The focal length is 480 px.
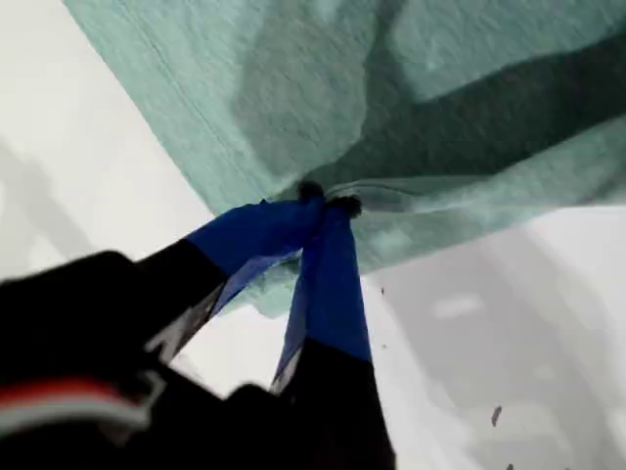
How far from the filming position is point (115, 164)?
23.0 cm

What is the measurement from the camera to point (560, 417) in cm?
20.1

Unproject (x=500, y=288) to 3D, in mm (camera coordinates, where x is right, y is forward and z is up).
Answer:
(72, 182, -20)

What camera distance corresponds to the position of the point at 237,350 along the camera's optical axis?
265 mm

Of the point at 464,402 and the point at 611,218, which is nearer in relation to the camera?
the point at 611,218

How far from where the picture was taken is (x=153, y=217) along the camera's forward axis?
239mm

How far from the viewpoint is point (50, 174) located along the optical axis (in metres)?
0.253

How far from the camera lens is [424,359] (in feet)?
0.706

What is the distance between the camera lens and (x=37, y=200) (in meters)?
0.267

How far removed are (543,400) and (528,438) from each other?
0.99 inches

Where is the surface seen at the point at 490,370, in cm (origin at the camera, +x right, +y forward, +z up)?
(7.6, 20.3, -5.7)

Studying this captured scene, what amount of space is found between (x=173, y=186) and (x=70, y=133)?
58 mm

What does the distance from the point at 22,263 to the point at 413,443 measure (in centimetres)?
25.9

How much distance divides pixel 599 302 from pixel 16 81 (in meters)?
0.267

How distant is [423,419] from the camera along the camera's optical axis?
0.235 meters

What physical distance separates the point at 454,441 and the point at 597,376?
0.079 meters

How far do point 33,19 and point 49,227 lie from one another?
0.116 meters

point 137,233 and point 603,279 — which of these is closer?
point 603,279

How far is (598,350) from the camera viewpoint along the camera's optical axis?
17.8 centimetres

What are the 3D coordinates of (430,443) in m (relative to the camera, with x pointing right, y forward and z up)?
(0.061, 0.241, -0.104)

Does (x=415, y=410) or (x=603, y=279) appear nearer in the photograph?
(x=603, y=279)
